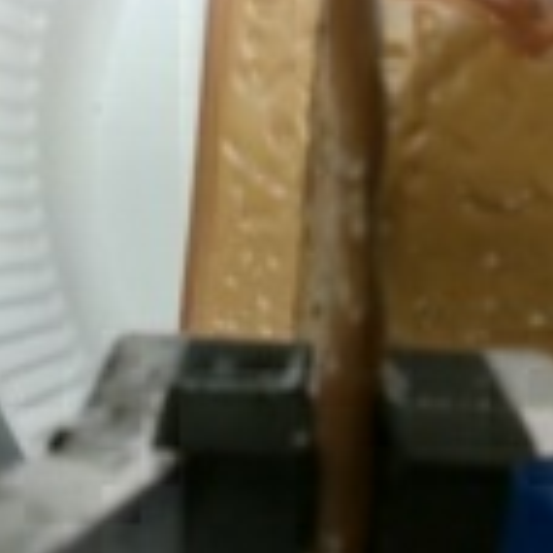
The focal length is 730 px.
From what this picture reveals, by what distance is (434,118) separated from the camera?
108mm

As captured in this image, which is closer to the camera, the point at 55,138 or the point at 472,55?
the point at 472,55

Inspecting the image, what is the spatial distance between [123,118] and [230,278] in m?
0.052

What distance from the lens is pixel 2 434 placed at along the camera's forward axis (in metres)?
0.238

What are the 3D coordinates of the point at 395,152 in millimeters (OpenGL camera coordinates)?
(18, 19, -111)

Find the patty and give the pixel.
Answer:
(351, 283)

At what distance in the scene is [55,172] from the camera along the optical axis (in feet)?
0.575

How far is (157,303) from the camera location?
0.583 ft

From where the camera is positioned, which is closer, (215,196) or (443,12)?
(443,12)

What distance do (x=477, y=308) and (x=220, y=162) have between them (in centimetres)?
5.1

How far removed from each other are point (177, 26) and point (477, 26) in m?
0.070

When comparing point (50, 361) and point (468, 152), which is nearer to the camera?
point (468, 152)

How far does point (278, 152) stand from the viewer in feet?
0.409

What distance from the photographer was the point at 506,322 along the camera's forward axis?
0.359 feet

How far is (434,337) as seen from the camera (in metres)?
0.115

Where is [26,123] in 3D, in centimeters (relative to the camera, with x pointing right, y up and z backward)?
(-5.7, 3.5, -17.2)

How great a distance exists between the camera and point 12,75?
16.8 cm
